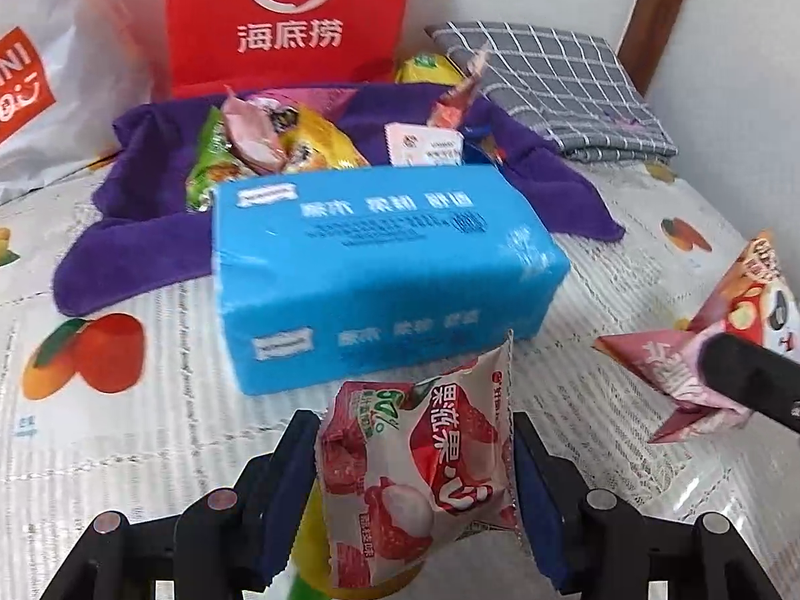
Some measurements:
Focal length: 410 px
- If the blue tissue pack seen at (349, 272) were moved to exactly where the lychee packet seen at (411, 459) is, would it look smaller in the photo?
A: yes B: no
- B
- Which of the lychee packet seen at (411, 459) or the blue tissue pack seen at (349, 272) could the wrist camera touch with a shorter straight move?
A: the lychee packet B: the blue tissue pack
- A
